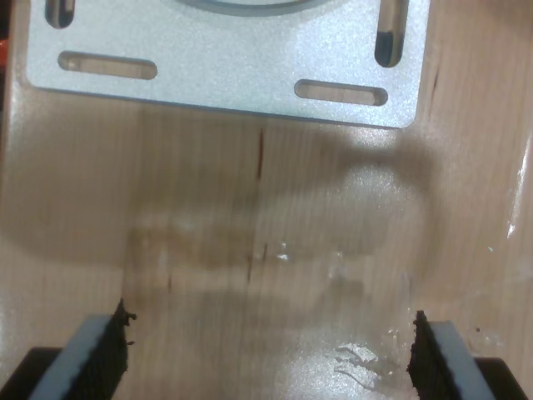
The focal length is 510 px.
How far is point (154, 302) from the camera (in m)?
0.185
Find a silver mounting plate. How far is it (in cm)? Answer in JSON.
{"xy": [225, 57], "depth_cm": 17.2}
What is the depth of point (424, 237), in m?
0.187
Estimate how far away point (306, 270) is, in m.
0.186
